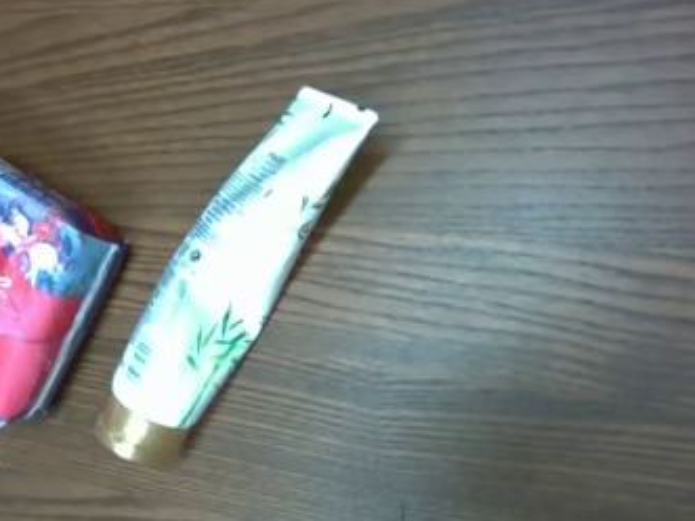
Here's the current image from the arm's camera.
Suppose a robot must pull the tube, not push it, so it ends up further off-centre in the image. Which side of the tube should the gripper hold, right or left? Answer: Left.
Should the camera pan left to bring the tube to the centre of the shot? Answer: Yes.
